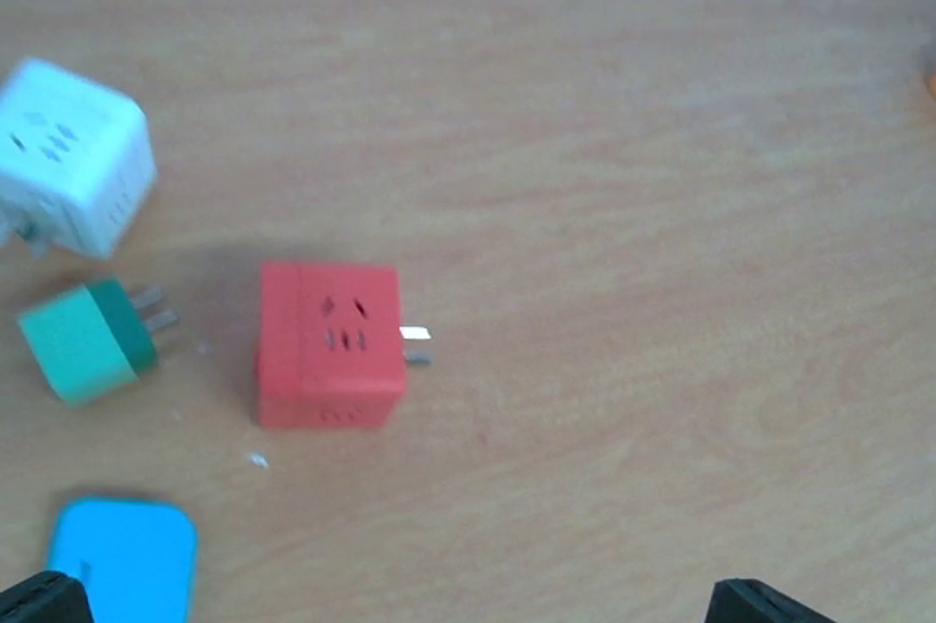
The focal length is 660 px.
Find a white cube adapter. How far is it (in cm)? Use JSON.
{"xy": [58, 154], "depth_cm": 27.5}
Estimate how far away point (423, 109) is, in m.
0.396
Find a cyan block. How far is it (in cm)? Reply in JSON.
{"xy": [122, 583], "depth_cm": 26.2}
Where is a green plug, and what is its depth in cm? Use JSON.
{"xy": [92, 339], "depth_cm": 28.3}
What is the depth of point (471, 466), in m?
0.326
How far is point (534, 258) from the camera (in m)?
0.375
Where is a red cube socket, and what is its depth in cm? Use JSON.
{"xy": [329, 342], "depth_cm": 27.1}
